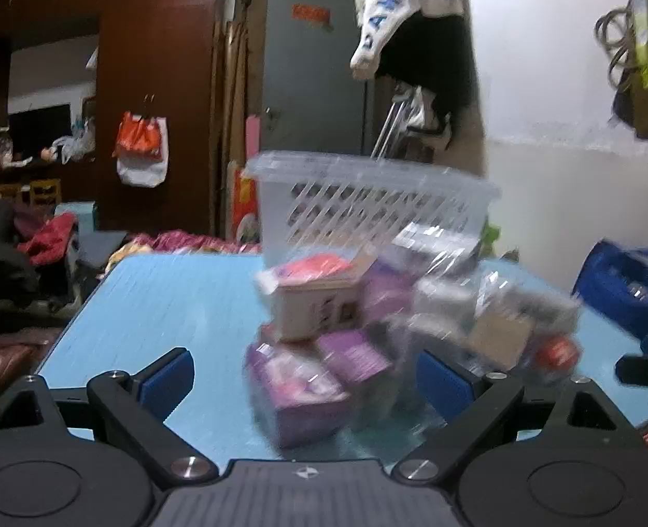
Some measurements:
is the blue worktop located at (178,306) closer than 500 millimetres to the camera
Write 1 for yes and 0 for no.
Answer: 1
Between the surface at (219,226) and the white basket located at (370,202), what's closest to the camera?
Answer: the white basket located at (370,202)
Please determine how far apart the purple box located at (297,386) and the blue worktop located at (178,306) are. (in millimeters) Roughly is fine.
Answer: 193 millimetres
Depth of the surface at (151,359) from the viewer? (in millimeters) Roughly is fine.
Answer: 261 millimetres
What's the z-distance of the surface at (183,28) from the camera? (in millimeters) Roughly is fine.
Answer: 1968 millimetres
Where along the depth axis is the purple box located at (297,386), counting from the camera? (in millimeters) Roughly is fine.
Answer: 201 millimetres
